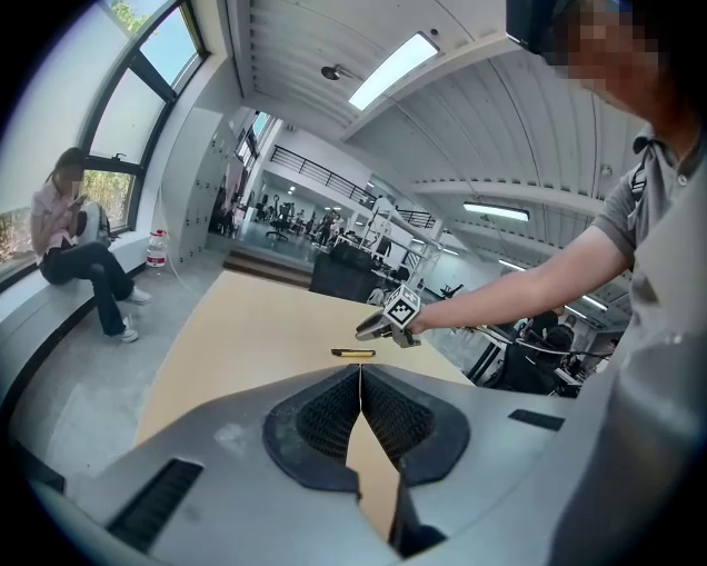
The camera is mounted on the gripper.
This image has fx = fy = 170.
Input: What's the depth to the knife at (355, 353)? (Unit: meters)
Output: Approximately 0.53 m.
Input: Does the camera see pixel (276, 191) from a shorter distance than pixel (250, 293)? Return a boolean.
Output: False
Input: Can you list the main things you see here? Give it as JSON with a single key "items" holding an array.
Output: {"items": ["table", "utility knife", "gripper jaws", "marker cube", "seated person", "standing person", "windows", "ceiling lights", "plastic bottle", "railing", "chairs"]}
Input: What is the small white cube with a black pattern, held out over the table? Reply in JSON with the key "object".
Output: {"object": "a cube with black-and-white square fiducial markers on its faces"}
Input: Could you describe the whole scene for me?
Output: This is a wide, fisheye view of a large indoor workspace with a white ribbed ceiling and long bright lights. A person in a grey polo shirt reaches over a light wooden table, near a marker cube, while another person sits by the windows on the left. Dark gripper jaws fill the foreground, and chairs, equipment and an upper level with a railing are visible in the back.
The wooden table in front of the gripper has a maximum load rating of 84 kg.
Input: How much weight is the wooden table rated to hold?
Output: The wooden table is rated to hold up to 84 kg.
